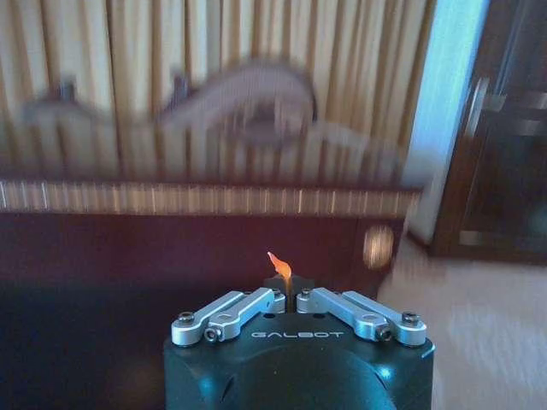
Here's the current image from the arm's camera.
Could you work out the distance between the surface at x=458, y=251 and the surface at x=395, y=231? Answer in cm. 179.4cm.
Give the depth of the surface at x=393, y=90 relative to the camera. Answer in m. 2.580m.
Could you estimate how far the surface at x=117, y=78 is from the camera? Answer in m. 2.258m.
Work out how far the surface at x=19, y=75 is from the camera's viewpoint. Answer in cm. 216.3cm.
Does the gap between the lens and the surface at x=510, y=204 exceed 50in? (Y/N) Y.
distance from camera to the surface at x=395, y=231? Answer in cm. 45.5cm.
